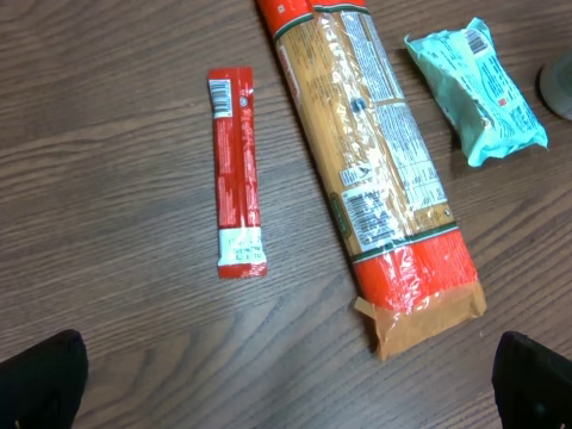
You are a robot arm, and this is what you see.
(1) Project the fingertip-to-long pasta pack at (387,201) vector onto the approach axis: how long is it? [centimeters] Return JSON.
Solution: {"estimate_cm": 17.5}
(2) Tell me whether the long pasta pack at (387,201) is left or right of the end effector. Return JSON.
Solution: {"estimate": "right"}
